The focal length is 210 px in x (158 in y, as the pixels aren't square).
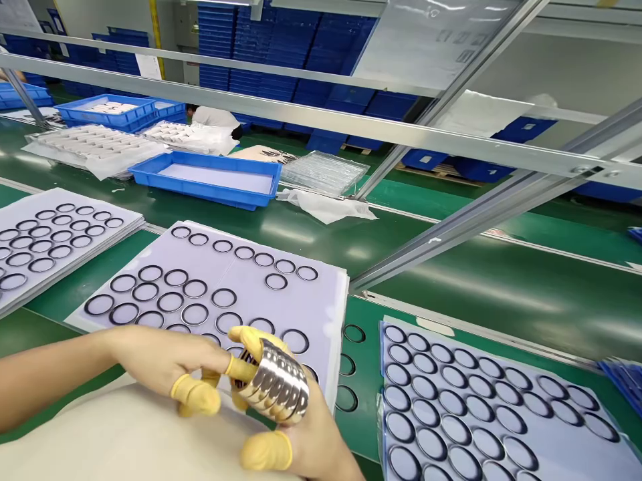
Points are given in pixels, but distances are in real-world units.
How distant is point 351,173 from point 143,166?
3.426 feet

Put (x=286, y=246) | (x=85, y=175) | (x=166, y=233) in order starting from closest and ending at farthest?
(x=166, y=233)
(x=85, y=175)
(x=286, y=246)

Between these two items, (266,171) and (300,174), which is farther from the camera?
(300,174)

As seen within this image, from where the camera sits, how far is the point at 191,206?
853mm

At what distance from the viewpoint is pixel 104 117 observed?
772mm

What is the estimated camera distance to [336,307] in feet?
1.788

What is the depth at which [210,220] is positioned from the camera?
94.6cm

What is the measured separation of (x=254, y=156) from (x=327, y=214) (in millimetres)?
663

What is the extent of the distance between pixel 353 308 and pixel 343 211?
54.9cm

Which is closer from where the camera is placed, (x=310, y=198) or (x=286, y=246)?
(x=310, y=198)

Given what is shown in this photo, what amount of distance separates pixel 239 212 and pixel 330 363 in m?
0.770

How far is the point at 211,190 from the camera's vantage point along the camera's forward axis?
69.8cm

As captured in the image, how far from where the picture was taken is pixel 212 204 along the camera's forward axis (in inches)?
33.82

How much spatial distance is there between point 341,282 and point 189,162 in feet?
3.146

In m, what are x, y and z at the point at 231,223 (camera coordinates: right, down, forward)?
(-0.426, -0.112, 0.980)

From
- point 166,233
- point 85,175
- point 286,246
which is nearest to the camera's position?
point 166,233

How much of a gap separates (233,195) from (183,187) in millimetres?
198

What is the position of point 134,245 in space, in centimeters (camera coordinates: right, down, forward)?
(-61.4, 2.4, 55.8)

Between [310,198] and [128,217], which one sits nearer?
[128,217]

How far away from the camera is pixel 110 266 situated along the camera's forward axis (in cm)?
47.7

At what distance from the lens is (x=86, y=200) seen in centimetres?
51.0

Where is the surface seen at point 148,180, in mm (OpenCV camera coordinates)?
(-619, -304, 619)

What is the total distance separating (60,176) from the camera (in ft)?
2.049
